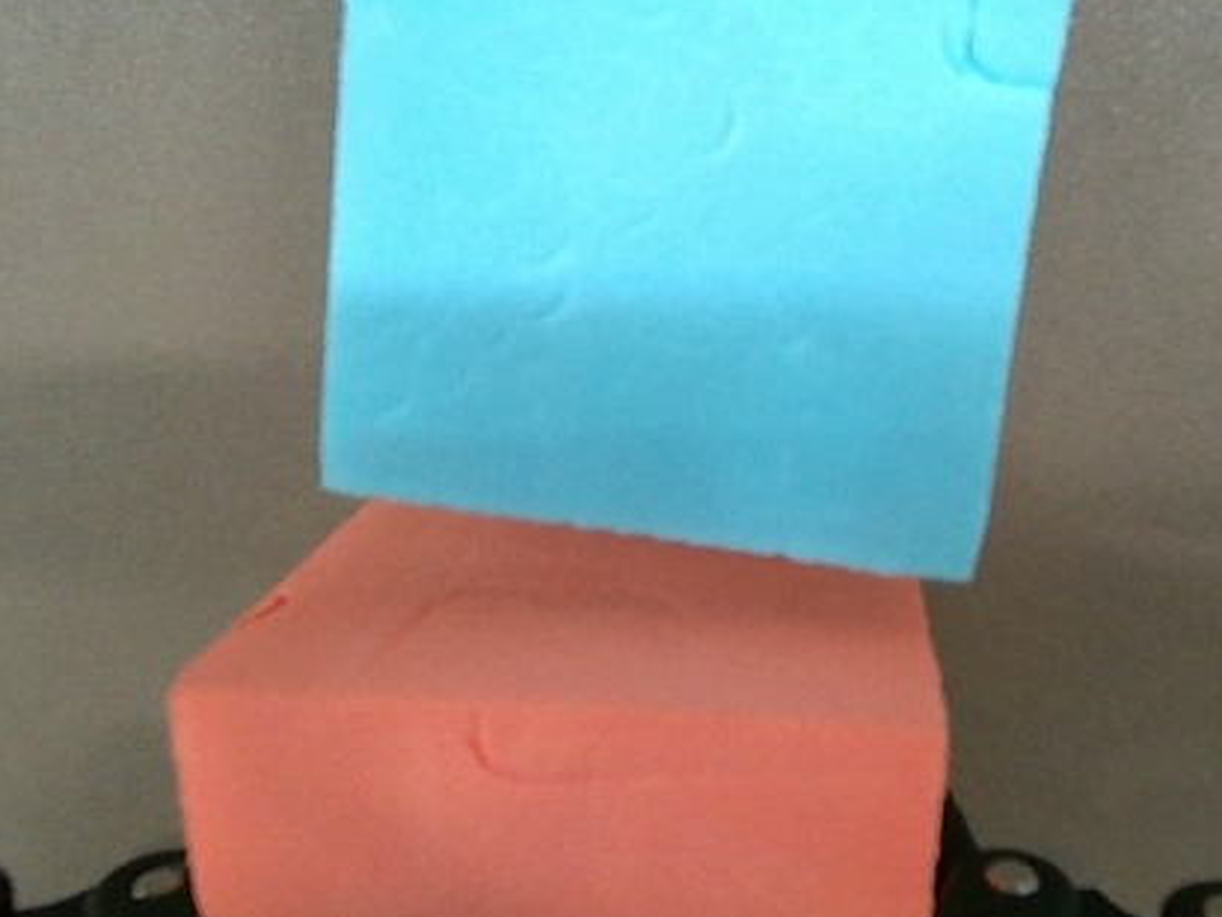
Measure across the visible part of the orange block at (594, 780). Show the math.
True span ≈ 6.1 cm
Endpoints: (179, 780), (944, 780)
Span in pixels = 944 − 179 = 765 px
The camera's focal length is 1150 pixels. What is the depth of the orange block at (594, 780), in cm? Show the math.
Depth = focal length × true span / span in pixels = 1150 × 6.1 / 765 = 9.2 cm
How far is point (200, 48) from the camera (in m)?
0.152
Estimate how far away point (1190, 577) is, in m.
0.155
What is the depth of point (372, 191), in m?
0.096
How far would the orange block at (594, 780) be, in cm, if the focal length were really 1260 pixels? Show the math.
Depth = focal length × true span / span in pixels = 1260 × 6.1 / 765 = 10.0 cm
